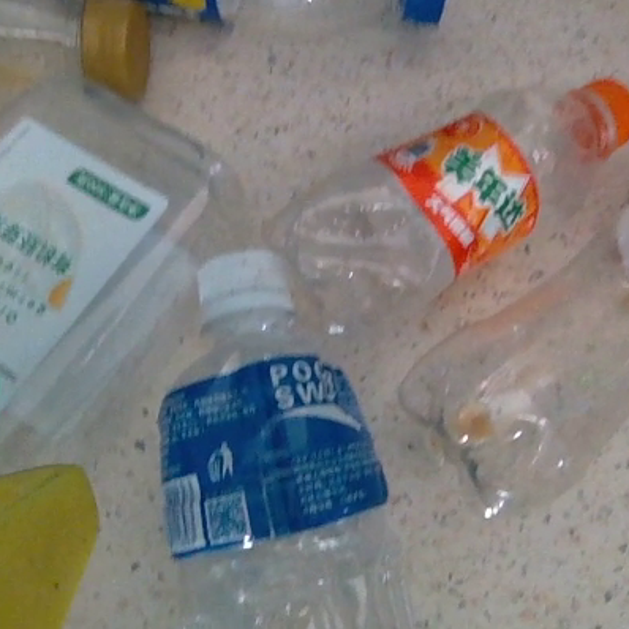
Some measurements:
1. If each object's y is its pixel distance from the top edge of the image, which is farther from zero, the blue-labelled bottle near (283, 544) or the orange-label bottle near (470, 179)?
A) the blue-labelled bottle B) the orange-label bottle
A
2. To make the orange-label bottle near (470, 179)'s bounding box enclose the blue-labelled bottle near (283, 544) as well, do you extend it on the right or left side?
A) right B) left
B
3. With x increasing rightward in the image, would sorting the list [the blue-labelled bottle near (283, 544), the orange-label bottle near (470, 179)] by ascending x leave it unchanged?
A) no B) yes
B
